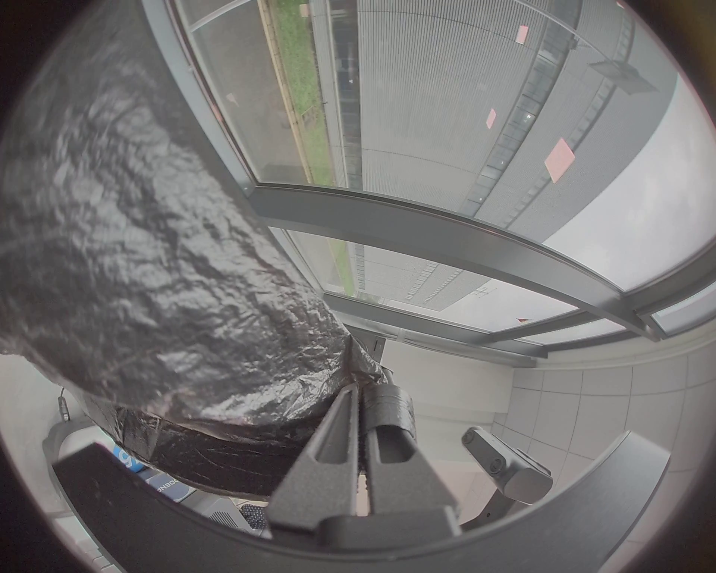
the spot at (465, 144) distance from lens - 0.4 metres
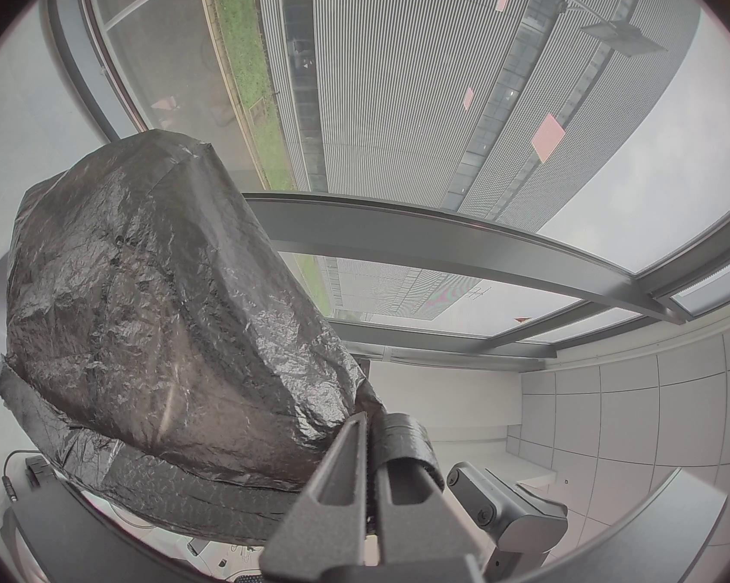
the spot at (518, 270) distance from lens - 0.6 metres
